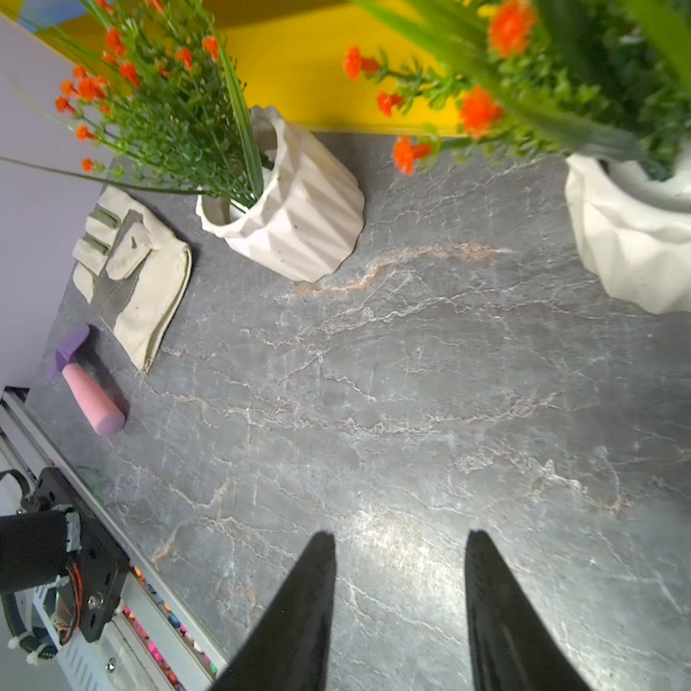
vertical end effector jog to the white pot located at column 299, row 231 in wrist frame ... Up by 0.034 m.
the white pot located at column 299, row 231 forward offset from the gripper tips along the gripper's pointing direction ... 0.183 m.
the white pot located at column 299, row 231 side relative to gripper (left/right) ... Left.
